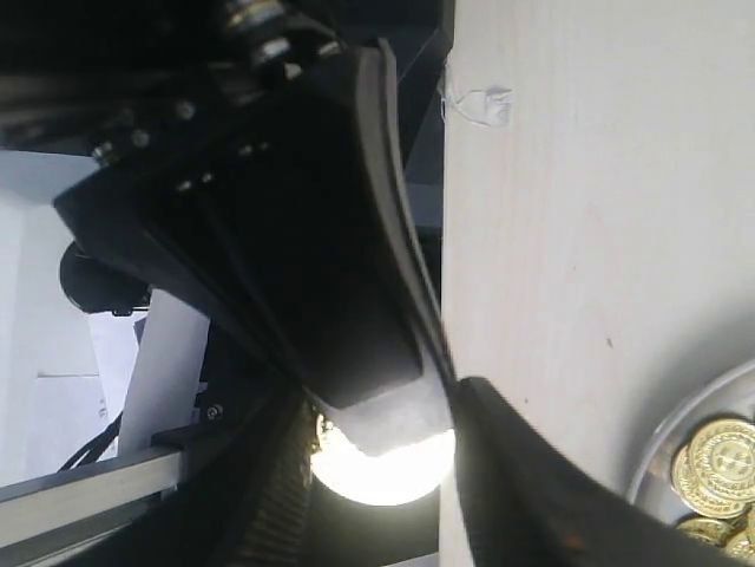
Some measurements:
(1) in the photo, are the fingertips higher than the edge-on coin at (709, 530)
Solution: Yes.
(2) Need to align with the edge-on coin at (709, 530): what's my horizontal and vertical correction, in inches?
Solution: Right by 5.6 in, down by 4.8 in.
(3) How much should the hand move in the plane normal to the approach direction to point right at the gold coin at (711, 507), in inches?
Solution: Right by 5.6 in, down by 4.4 in.
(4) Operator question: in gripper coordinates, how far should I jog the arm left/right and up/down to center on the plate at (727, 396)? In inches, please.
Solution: Right by 5.9 in, down by 2.7 in.
